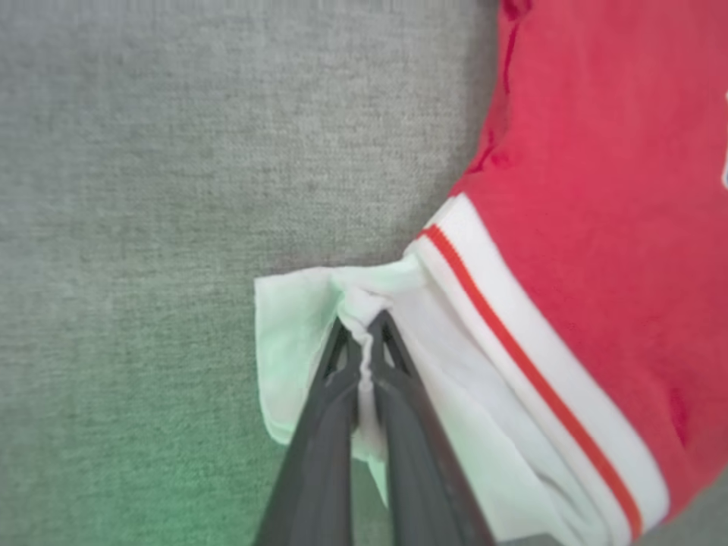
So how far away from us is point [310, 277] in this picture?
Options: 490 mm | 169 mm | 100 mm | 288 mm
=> 100 mm
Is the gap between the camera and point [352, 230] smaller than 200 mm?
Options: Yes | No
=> Yes
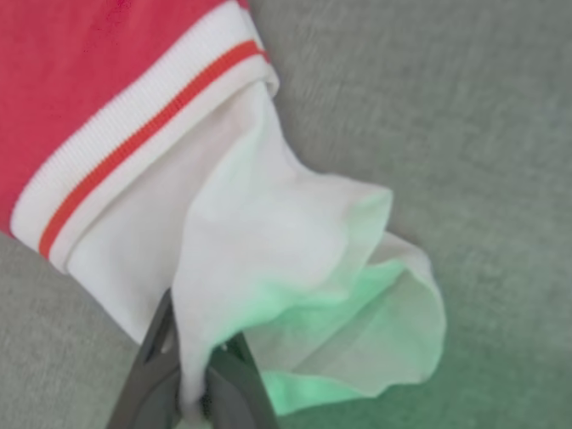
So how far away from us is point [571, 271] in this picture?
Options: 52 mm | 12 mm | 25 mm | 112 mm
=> 112 mm
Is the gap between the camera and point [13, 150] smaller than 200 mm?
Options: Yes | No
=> Yes
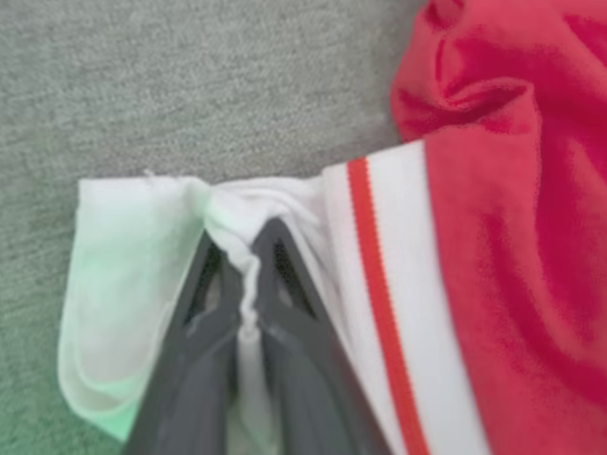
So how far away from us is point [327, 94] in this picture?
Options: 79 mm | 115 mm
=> 115 mm
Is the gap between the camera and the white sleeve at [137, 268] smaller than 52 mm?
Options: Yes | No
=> No
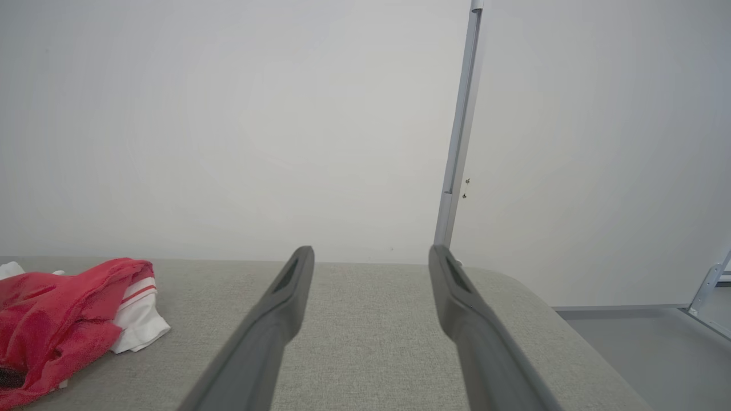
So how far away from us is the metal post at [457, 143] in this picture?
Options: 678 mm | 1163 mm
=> 678 mm
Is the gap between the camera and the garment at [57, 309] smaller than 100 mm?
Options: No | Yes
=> No
